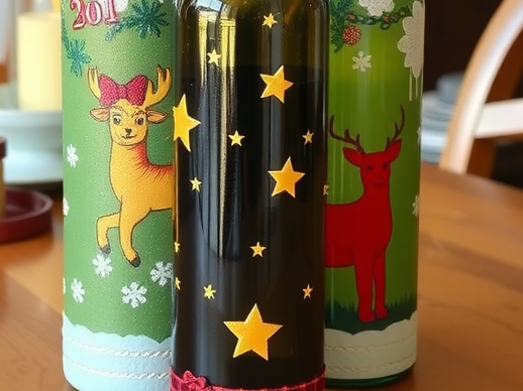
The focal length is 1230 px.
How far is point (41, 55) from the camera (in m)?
1.015
